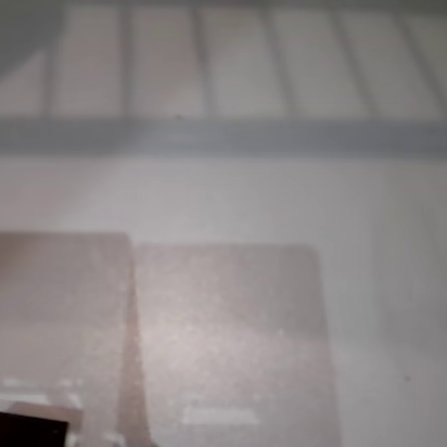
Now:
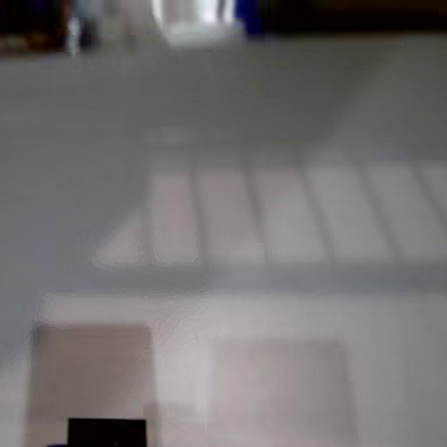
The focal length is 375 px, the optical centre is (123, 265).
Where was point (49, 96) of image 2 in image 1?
out of view
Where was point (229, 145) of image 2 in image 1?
out of view
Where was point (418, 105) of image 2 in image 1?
out of view
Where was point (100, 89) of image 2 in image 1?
out of view
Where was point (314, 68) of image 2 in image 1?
out of view
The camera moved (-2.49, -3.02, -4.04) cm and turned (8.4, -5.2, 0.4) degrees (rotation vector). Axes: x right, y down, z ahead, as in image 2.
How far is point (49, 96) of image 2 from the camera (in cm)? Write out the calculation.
Same point in image 1: out of view, so can't triangulate
Estimated depth ≈ 23.9 cm
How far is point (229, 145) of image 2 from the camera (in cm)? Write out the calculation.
Same point in image 1: out of view, so can't triangulate
Estimated depth ≈ 20.9 cm
